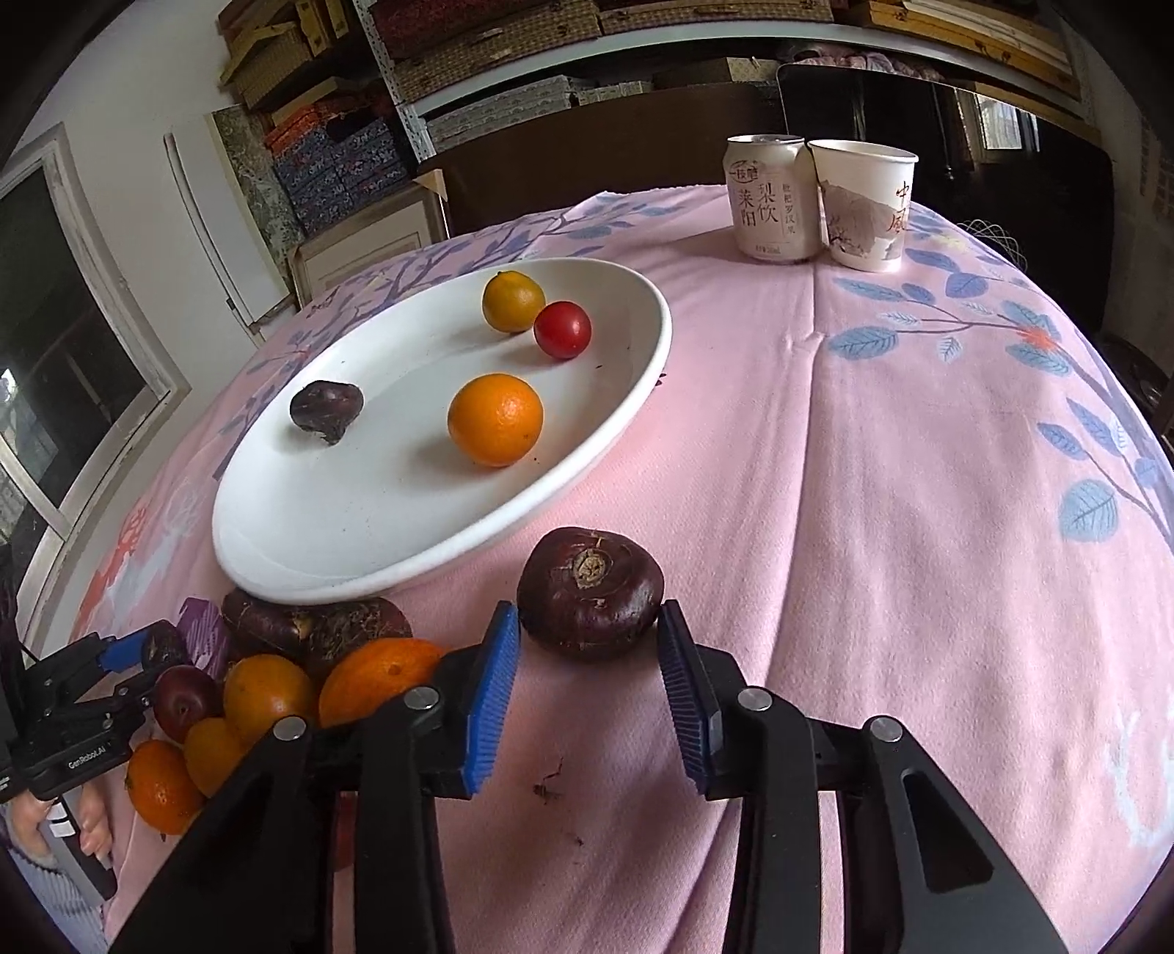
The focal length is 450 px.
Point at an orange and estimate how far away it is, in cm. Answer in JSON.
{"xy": [495, 415], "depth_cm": 15.9}
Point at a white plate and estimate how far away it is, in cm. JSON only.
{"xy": [312, 521], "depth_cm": 19.2}
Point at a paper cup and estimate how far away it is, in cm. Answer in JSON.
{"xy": [866, 180], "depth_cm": 17.8}
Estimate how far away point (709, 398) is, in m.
0.184
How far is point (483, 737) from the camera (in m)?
0.073
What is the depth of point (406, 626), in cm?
13.9
